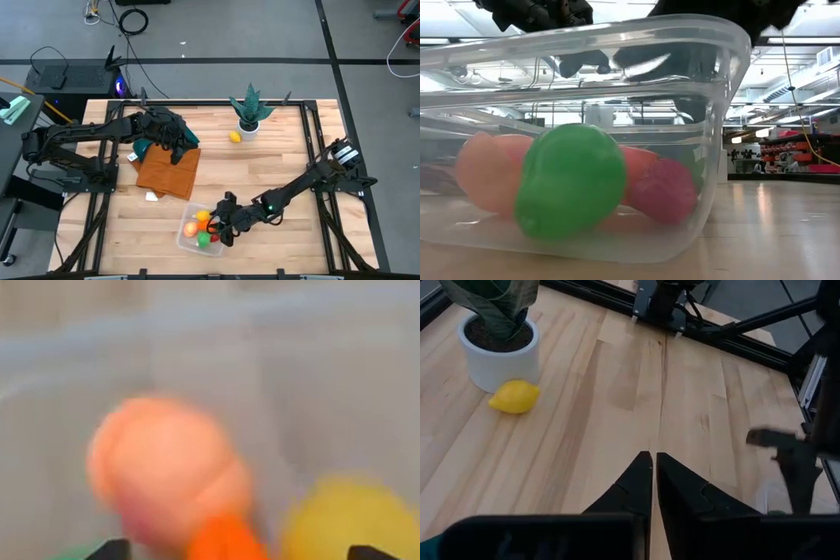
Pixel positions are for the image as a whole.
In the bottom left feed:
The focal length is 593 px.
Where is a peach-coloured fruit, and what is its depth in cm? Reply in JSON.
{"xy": [162, 475], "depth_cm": 18.4}
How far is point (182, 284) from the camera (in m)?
0.30
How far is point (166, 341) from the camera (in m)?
0.28
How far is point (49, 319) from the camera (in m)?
0.32
